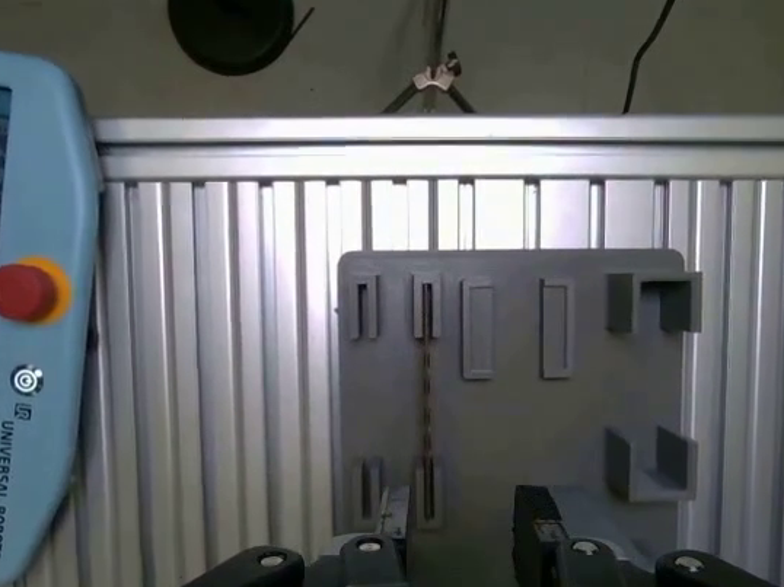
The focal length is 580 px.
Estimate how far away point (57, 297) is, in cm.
30.9
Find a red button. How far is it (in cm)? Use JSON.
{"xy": [22, 292], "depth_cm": 29.1}
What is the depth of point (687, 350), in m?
0.353
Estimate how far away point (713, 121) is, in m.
0.344
